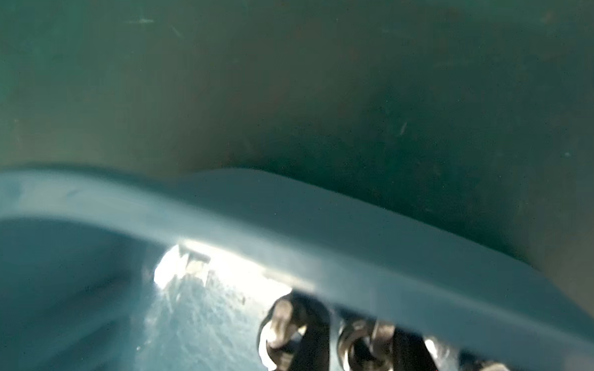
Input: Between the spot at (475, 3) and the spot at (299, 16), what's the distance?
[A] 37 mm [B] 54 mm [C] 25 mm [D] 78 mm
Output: [B] 54 mm
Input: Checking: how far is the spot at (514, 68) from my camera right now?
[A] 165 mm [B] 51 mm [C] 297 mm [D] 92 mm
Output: [D] 92 mm
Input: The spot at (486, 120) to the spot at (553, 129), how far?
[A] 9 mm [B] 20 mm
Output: [B] 20 mm
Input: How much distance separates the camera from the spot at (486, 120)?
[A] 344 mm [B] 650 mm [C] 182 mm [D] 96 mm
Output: [D] 96 mm
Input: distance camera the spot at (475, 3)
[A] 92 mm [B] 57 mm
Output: [A] 92 mm
